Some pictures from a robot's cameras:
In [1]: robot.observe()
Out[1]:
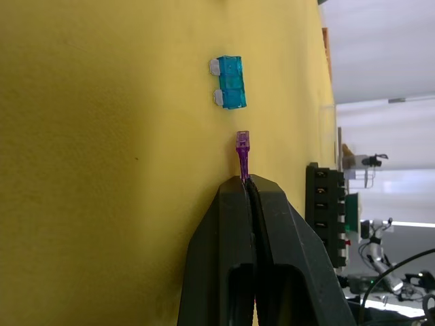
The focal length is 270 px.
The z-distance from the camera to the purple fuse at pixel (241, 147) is 10cm.
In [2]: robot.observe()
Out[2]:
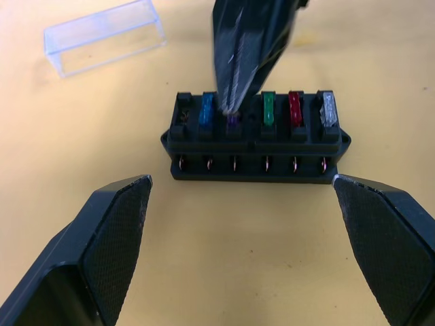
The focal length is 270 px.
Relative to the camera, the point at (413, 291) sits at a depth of 6cm.
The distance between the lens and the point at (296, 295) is 12cm.
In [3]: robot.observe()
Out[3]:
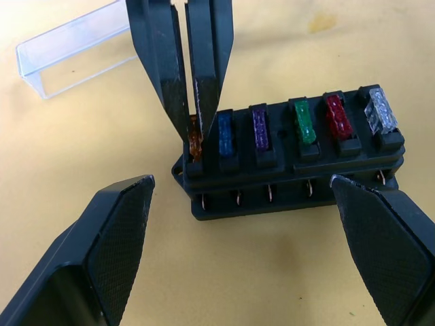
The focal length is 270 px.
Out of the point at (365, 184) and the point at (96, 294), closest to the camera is the point at (96, 294).
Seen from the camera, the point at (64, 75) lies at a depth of 20cm.
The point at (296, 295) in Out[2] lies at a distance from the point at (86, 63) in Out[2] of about 22cm.
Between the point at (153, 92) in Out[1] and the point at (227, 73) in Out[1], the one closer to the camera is the point at (153, 92) in Out[1].
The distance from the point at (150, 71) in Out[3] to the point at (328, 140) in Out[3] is 8cm.
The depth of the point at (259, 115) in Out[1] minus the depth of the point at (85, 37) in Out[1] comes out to 8cm.
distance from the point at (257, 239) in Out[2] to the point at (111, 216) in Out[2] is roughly 8cm
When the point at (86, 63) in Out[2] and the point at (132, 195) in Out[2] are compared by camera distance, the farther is the point at (86, 63) in Out[2].
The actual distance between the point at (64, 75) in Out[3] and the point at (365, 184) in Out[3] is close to 21cm.
